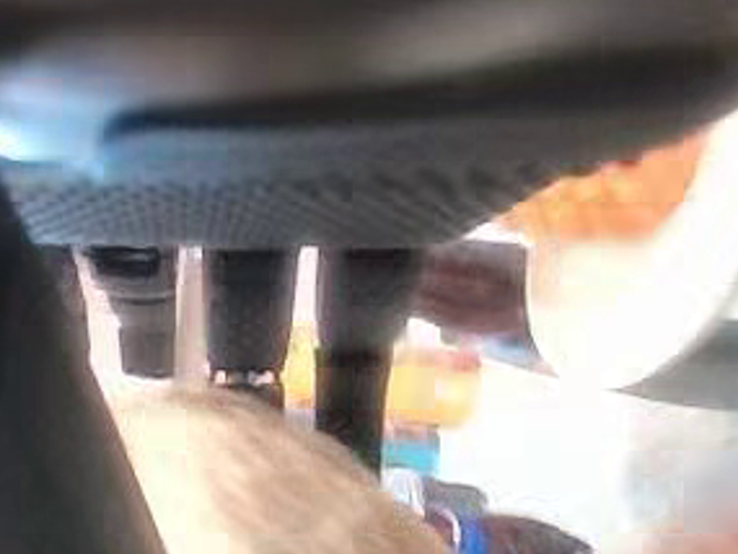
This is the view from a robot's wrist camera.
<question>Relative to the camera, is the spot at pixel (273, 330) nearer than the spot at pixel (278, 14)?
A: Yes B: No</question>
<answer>B</answer>
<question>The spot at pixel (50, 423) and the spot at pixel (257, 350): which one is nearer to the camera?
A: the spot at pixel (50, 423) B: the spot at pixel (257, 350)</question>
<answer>A</answer>
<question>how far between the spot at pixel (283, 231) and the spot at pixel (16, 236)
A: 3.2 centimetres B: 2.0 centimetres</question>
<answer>A</answer>
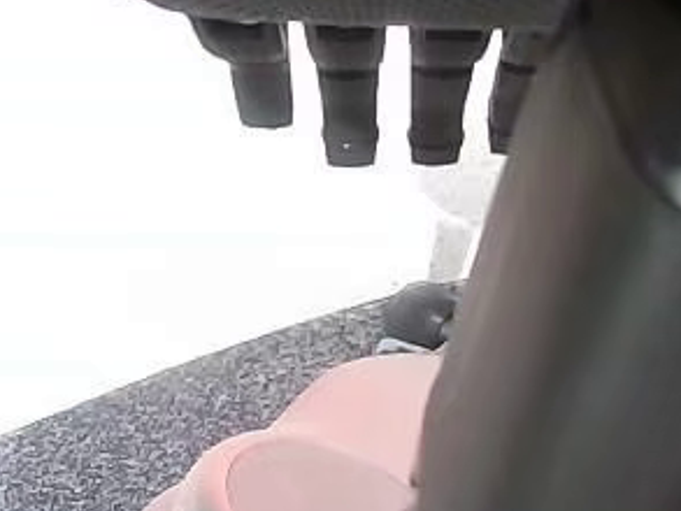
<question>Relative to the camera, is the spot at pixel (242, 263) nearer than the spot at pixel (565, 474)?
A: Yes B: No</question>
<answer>B</answer>
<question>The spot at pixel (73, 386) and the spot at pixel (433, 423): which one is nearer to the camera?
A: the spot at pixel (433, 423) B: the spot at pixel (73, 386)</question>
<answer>A</answer>
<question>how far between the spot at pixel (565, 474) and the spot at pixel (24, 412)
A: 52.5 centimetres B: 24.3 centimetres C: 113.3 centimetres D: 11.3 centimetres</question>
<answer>A</answer>
